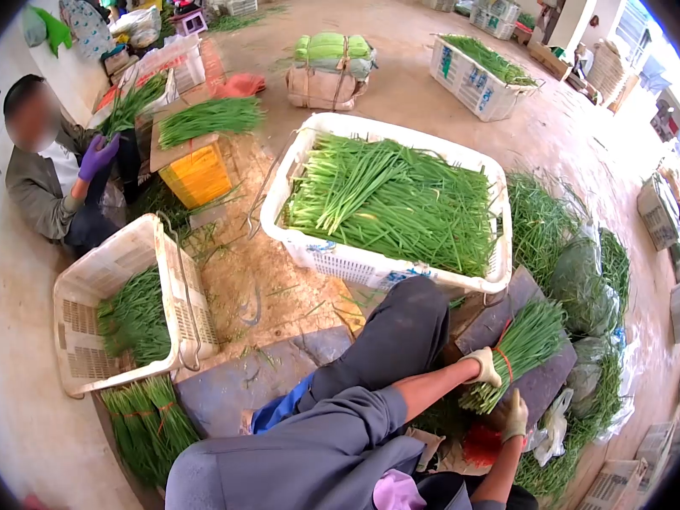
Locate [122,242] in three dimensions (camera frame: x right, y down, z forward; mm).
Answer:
(-707, -41, 631)

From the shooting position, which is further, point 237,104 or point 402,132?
point 237,104

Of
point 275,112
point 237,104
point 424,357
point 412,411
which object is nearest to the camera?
point 412,411

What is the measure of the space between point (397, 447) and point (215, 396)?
2.581ft

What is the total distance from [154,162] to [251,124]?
40.4 centimetres

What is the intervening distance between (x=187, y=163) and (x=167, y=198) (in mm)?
283

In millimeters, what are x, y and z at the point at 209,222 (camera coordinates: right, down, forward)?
(-562, -140, 1020)

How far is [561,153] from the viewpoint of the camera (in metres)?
1.294

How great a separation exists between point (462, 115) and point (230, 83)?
4.553 ft

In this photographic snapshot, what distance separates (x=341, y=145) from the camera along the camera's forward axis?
793 mm

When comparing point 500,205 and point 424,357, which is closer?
point 424,357

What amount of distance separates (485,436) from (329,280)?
2.843ft

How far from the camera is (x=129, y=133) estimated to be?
0.796 m

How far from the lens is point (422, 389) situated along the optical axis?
1.363 ft

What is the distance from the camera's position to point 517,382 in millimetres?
575

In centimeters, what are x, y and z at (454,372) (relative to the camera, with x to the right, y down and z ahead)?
(23.2, 23.6, 45.2)

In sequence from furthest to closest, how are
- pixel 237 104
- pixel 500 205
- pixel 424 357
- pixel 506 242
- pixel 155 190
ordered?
pixel 155 190, pixel 237 104, pixel 500 205, pixel 506 242, pixel 424 357

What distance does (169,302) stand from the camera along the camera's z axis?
0.552 m

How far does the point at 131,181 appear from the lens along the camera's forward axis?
0.953 metres

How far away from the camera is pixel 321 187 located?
27.73 inches

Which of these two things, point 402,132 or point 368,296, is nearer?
point 402,132

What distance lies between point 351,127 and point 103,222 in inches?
38.63

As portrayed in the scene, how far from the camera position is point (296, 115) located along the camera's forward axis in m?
1.246
